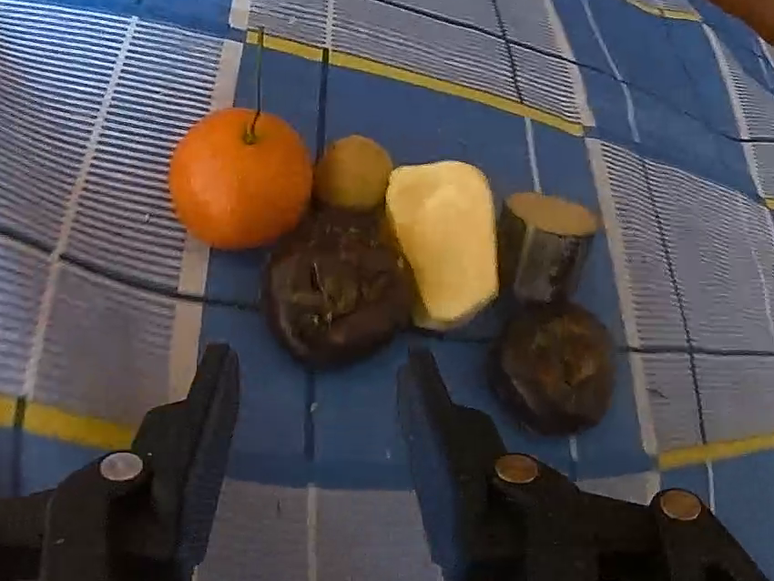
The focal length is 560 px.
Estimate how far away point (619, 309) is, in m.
0.203
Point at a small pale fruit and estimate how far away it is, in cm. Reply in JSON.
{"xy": [353, 172], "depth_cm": 17.2}
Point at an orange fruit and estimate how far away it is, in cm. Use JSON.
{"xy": [241, 168], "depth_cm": 14.8}
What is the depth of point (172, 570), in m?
0.062
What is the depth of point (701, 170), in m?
0.270
